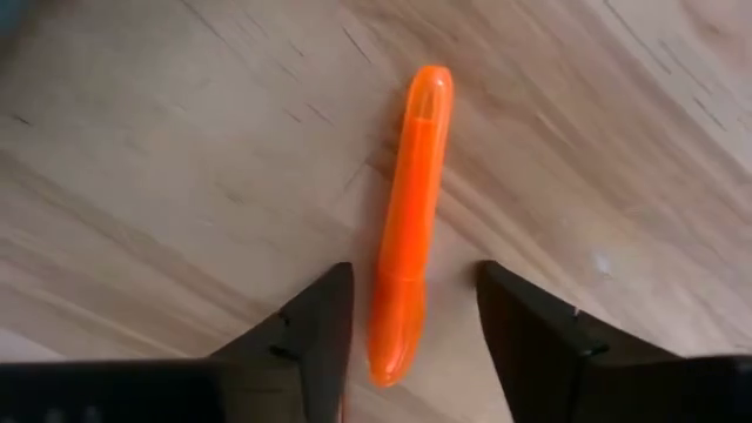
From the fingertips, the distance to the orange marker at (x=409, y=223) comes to 24 mm.
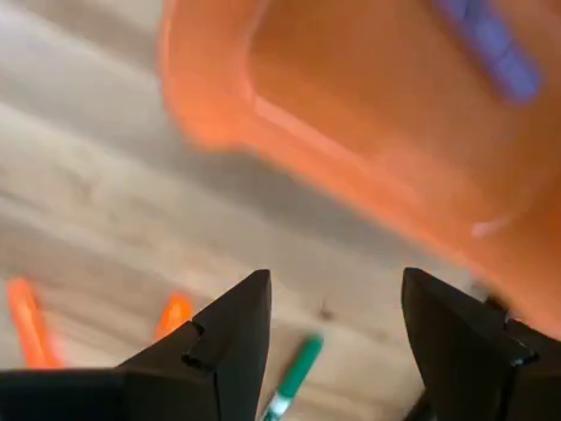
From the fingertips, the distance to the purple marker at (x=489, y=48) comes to 144 mm.
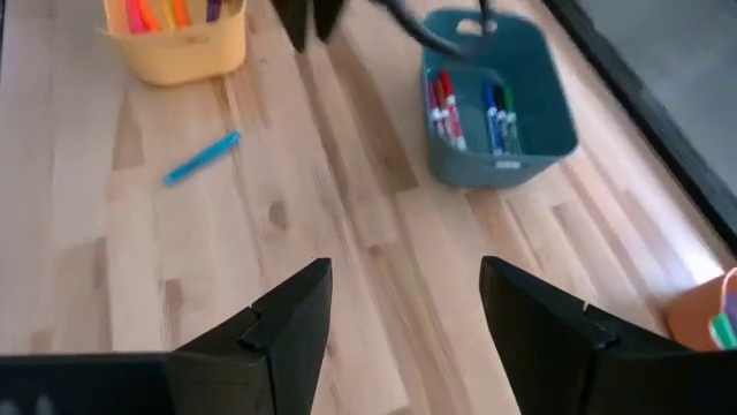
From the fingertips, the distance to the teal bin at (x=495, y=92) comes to 427 mm.
